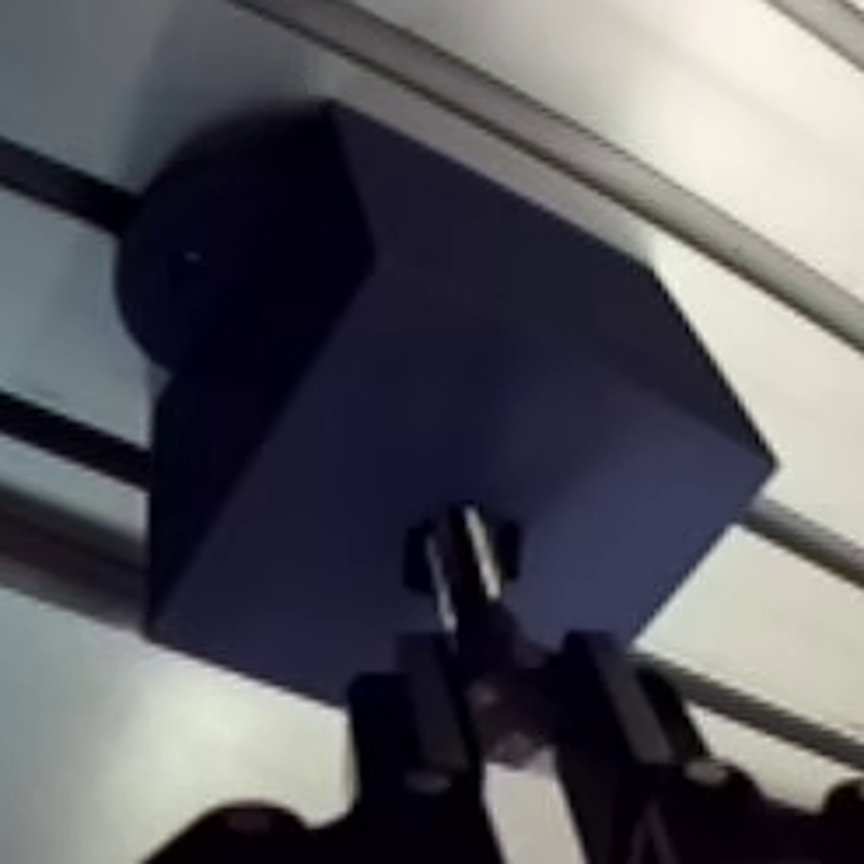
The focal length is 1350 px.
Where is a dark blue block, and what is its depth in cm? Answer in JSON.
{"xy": [428, 358], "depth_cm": 18.6}
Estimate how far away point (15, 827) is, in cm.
32.5
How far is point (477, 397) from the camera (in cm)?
19.0
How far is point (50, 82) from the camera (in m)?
0.226
